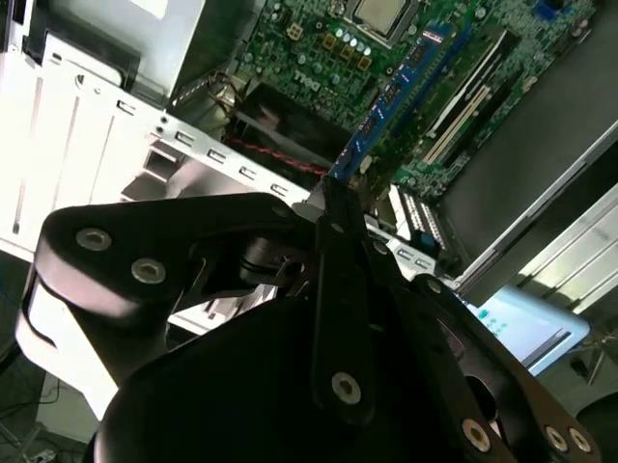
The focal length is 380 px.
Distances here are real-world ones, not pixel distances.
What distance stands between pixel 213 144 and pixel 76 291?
0.575 feet

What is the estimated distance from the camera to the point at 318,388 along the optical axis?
6.4cm

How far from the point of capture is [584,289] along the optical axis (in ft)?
1.585

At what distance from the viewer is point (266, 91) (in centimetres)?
30.2

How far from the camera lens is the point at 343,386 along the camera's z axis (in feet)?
0.221

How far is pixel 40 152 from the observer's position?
434 millimetres

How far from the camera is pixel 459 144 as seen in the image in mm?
377

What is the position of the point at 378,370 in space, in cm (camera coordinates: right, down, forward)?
(1.5, 3.1, 8.4)

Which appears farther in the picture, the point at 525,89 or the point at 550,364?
the point at 550,364

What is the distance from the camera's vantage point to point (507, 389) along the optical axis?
0.095m

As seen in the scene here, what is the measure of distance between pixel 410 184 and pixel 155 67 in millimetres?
272

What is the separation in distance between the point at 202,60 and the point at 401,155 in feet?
0.569

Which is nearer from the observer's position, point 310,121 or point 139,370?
point 139,370

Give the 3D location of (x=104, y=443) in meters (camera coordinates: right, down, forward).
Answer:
(-0.028, 0.029, 0.051)

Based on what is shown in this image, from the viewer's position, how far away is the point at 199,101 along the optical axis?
290mm

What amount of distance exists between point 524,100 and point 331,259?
33.8 centimetres

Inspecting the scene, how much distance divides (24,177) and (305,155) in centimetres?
39.6

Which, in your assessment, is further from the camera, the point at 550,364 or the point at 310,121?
the point at 550,364

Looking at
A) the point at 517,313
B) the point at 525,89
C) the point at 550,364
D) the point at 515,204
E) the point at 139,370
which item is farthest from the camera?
the point at 550,364

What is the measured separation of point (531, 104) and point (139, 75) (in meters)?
0.316

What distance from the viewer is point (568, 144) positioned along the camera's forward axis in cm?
25.1

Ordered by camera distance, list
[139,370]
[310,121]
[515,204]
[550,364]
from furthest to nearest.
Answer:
1. [550,364]
2. [310,121]
3. [515,204]
4. [139,370]

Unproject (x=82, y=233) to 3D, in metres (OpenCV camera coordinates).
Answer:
(-0.045, 0.001, 0.076)
